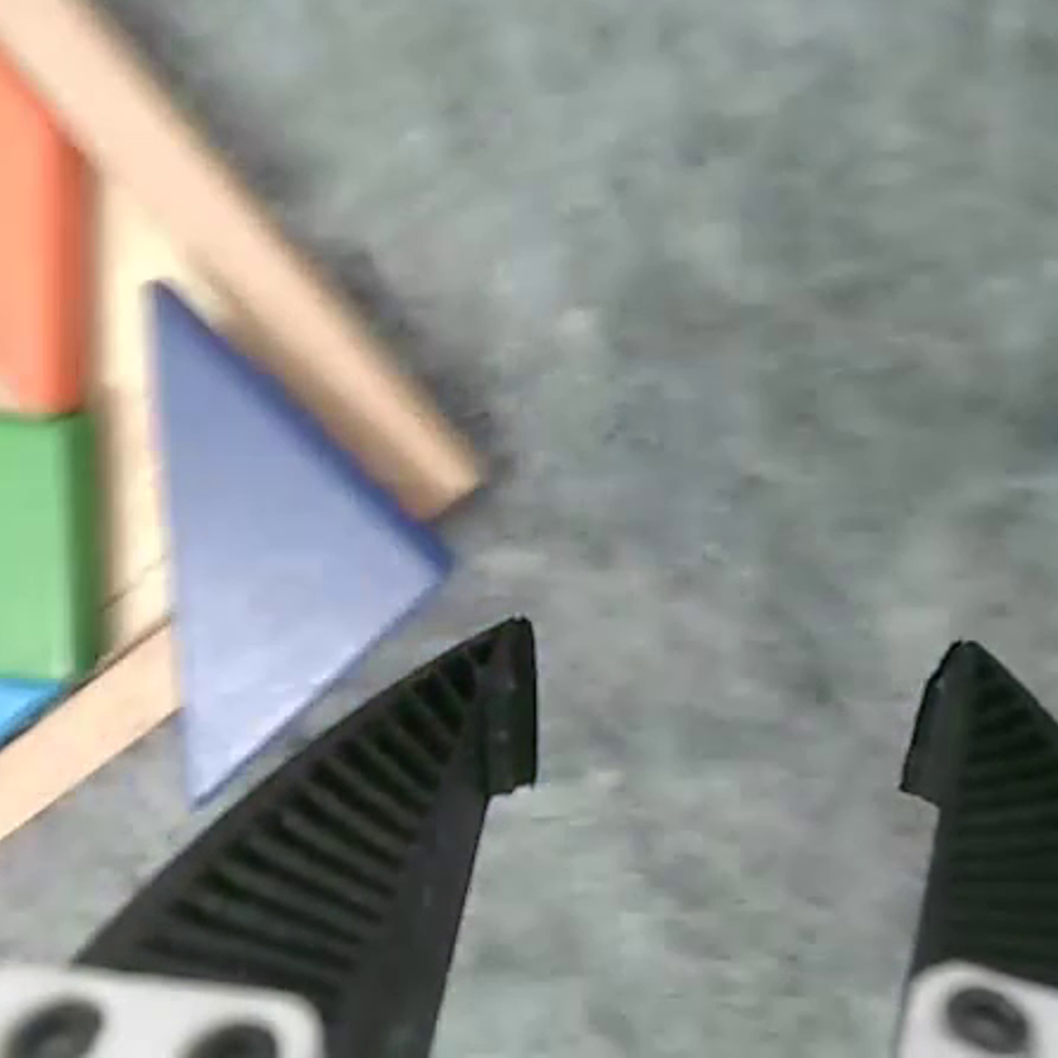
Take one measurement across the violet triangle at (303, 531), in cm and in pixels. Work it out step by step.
Real size ≈ 3.1 cm
Edges: (168, 544), (416, 521)
Size in the image = sqrt((416 - 168)^2 + (544 - 521)^2) = 249 px
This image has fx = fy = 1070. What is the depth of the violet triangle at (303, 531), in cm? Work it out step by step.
Distance = focal length * real size / size in the image = 1070 * 3.1 / 249 = 13.3 cm
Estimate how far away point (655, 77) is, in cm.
13.2
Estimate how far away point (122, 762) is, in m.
0.157
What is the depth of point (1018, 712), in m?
0.108
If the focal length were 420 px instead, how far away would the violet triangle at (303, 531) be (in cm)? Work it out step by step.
Distance = focal length * real size / size in the image = 420 * 3.1 / 249 = 5.2 cm
